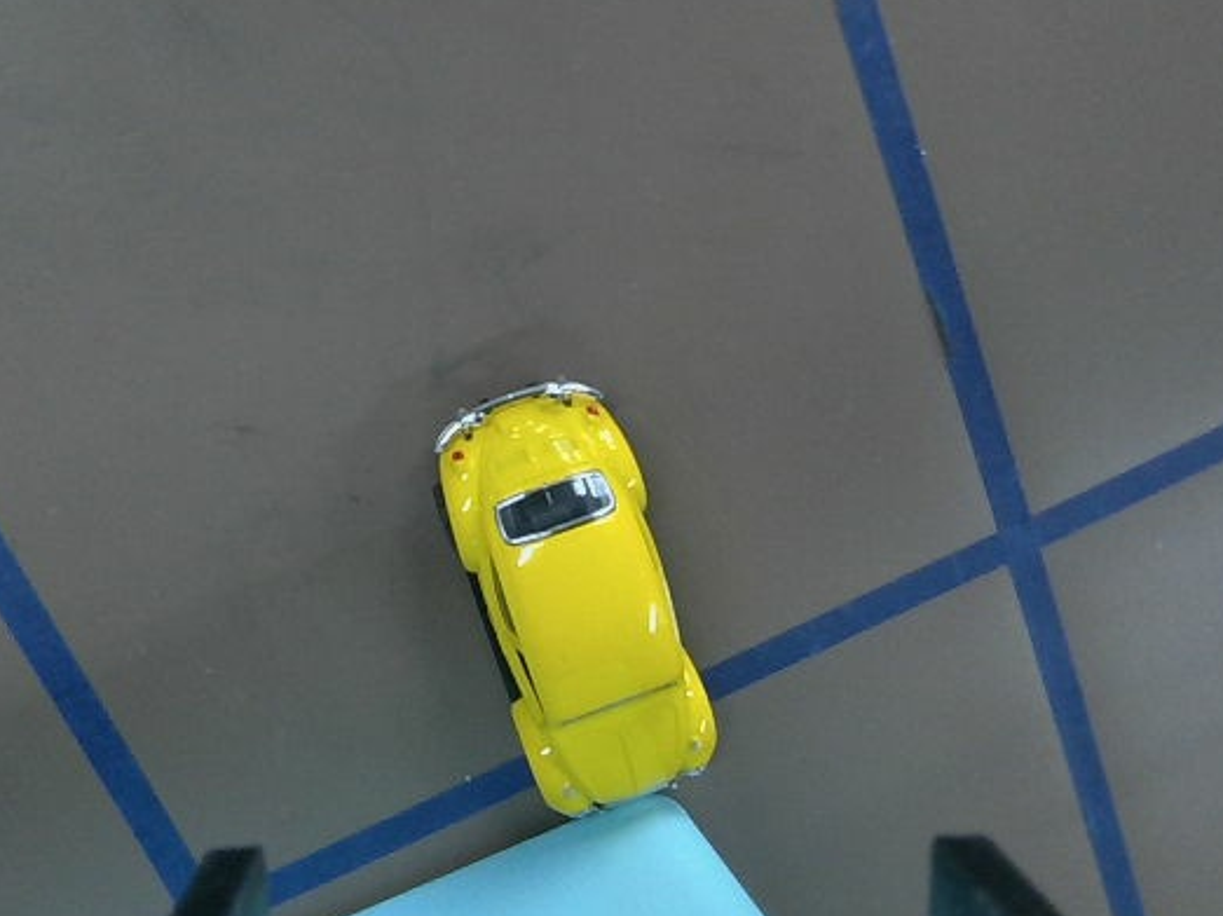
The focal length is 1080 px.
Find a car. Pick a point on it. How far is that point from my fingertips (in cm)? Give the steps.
Where the fingertips would meet: at (593, 873), depth ≈ 16.0 cm
Car: at (540, 495), depth ≈ 23.9 cm
Ahead = object depth - fingertip depth = 23.9 - 16.0 = 7.9 cm
Right of the fingertips ≈ -0.6 cm
Down from the fingertips ≈ -5.3 cm
Total distance = √(ahead² + right² + down²) = √(7.9² + (-0.6)² + (-5.3)²) = 9.5 cm
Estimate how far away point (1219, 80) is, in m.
0.269
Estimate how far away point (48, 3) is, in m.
0.229
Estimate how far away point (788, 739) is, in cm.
29.5
